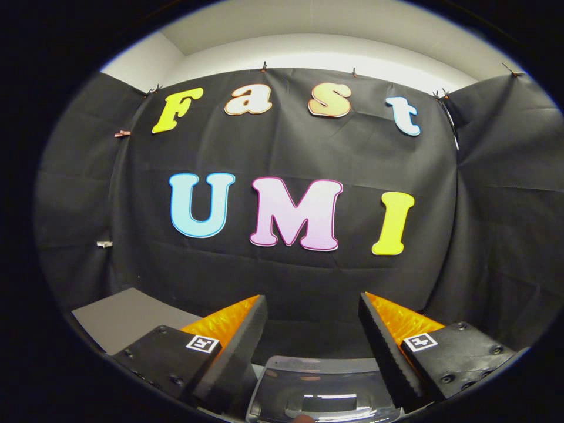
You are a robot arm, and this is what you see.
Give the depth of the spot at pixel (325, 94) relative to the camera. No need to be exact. 727 mm
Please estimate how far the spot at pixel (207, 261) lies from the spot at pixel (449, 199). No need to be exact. 1163 mm
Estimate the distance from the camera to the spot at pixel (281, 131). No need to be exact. 747 mm
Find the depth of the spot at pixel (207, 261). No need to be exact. 780 mm
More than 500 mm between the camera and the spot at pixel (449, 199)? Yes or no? Yes
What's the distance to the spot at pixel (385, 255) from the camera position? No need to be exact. 694 mm
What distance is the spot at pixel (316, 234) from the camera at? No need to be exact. 731 mm
